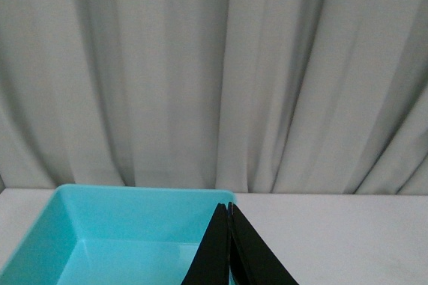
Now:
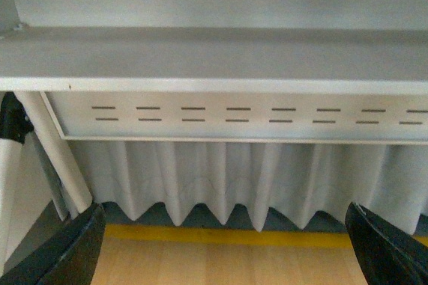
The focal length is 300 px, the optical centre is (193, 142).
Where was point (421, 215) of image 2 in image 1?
out of view
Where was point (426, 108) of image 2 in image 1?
out of view
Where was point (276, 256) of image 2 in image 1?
out of view
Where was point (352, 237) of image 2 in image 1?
on the gripper
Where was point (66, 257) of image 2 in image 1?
on the gripper
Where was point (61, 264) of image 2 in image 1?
on the gripper
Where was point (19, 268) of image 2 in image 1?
on the gripper
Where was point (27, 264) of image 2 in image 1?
on the gripper
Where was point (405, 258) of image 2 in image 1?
on the gripper
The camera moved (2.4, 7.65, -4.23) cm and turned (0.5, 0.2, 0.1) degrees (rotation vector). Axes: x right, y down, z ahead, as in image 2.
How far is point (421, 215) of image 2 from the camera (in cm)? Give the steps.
In image 1: out of view, so can't triangulate
Depth ≈ 69.5 cm
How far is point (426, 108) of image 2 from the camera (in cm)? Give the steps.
In image 1: out of view, so can't triangulate
Depth ≈ 58.6 cm
